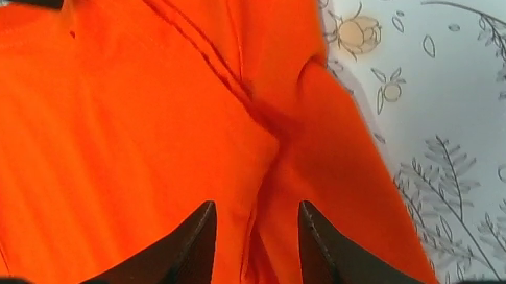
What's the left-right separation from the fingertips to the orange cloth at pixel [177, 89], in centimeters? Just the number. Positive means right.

-4.2

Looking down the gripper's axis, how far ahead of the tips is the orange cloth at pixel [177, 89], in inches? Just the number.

3.3

